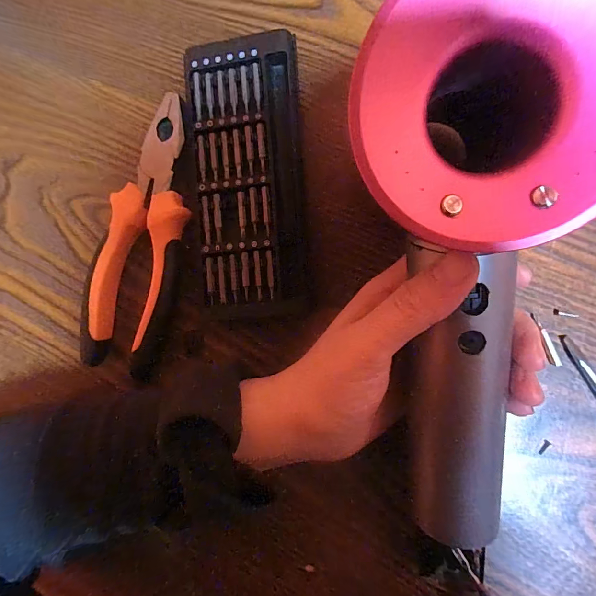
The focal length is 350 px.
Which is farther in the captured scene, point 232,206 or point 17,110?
point 17,110

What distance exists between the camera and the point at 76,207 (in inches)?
8.48

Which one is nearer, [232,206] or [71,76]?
[232,206]

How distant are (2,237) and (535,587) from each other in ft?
1.21

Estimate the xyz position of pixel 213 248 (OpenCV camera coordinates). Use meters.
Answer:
(-0.046, -0.027, 0.190)

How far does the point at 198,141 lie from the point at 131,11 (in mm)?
104

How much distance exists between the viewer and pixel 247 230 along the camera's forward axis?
0.621 ft

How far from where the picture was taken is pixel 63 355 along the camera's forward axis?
8.50 inches

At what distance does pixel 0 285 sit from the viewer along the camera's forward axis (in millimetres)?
220

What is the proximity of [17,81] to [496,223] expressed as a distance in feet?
0.97

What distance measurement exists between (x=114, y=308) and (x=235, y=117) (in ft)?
0.43

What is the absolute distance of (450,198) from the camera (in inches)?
3.89

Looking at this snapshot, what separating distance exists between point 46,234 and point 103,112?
85 millimetres

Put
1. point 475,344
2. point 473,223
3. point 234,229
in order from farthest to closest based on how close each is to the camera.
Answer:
1. point 234,229
2. point 475,344
3. point 473,223

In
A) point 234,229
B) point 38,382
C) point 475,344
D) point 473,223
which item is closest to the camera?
point 473,223

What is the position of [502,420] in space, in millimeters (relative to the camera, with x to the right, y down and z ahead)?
(84, 50, 142)

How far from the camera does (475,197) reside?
98mm

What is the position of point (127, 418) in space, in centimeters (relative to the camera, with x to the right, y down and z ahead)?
(-9.9, 7.0, 20.1)

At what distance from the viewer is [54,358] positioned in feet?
0.71

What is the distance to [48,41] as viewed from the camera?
222 millimetres

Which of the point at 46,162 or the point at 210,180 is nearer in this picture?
the point at 210,180

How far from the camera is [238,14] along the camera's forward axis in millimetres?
206

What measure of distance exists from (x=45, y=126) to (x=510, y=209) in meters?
0.27
